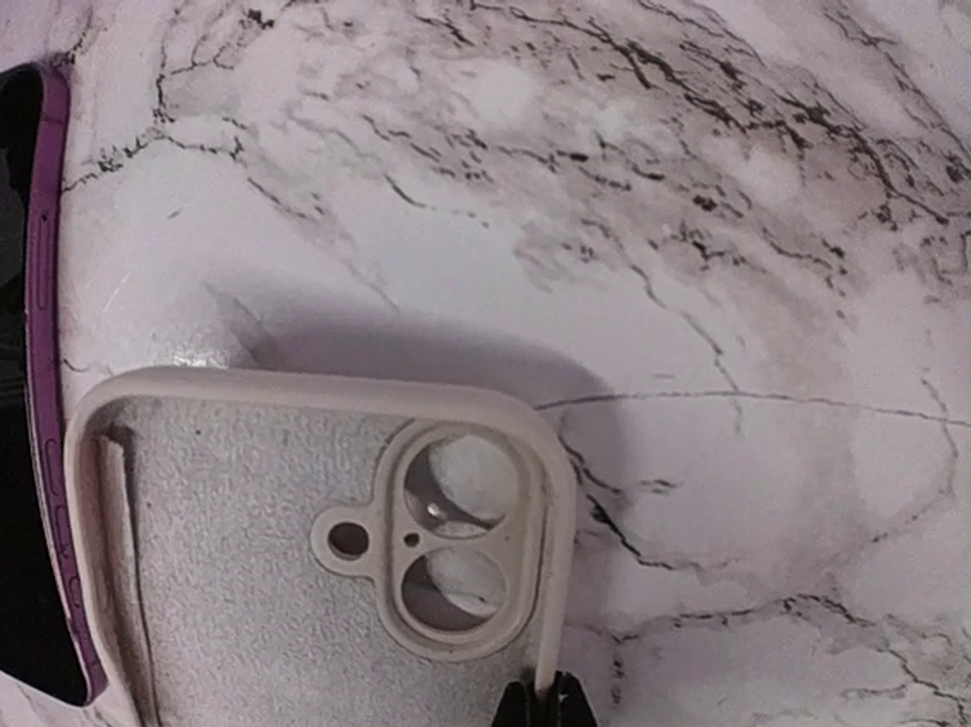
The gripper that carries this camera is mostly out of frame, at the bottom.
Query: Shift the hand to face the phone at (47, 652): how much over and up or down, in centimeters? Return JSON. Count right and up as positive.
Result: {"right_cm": -11.6, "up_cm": -0.7}
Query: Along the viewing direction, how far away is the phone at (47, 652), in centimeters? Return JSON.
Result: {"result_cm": 9.7}
